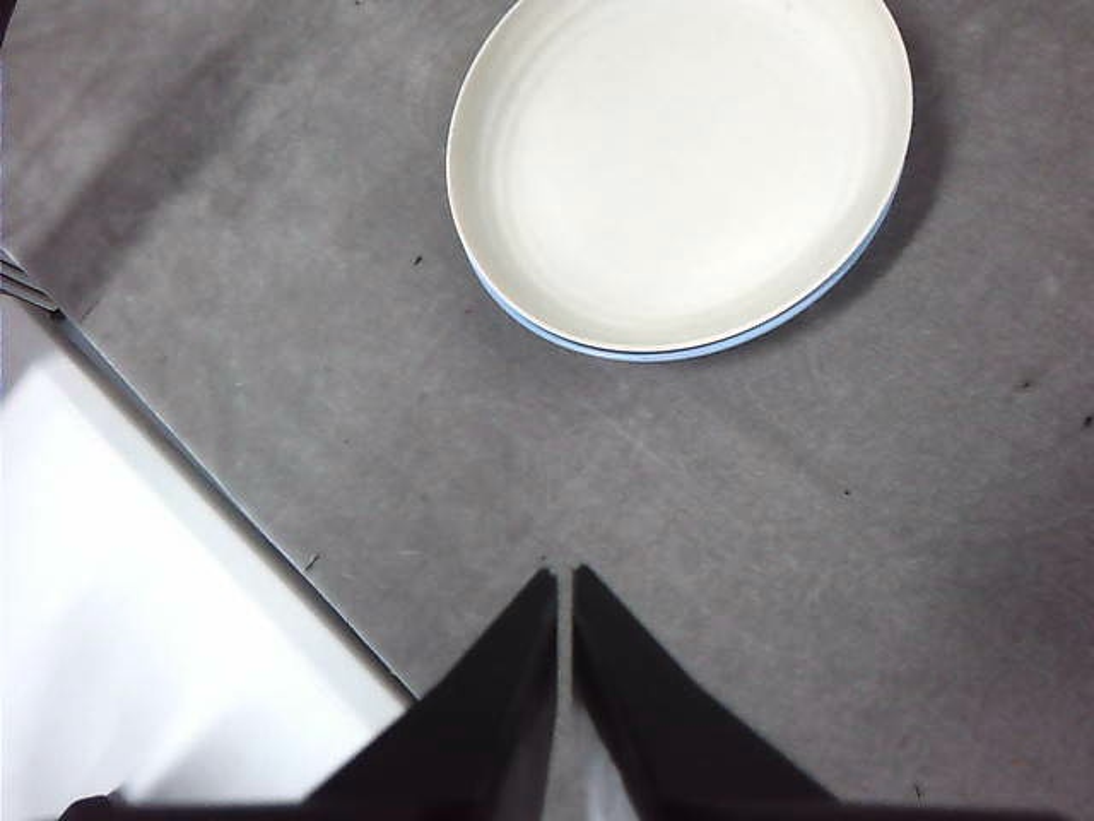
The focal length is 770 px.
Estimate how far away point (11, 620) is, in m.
0.40
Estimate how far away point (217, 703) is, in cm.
35.5
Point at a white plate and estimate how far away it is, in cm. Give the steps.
Location: (670, 166)
Endpoints: (448, 178), (896, 178)
Apparent size = 896 - 448 = 448 px
Real size ~ 19.7 cm
Depth = focal length * real size / apparent size = 770 * 19.7 / 448 = 33.9 cm
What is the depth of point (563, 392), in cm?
35.2
